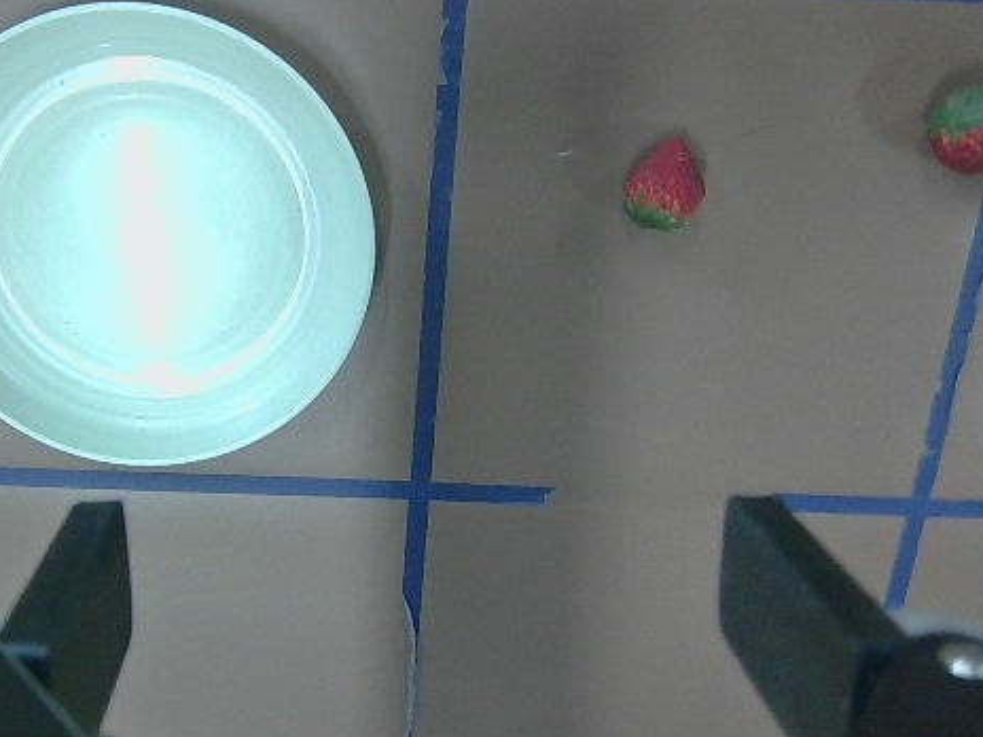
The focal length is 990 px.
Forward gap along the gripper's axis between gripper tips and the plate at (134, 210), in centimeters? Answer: 26.8 centimeters
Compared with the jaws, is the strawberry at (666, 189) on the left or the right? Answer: right
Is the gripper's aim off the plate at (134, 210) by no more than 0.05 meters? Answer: no
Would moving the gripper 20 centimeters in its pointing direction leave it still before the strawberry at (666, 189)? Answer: yes
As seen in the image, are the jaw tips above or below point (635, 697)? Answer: above
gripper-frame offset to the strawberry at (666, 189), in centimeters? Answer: 10.9 centimeters right, 2.6 centimeters up, 25.1 centimeters forward
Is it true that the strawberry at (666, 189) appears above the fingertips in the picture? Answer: yes
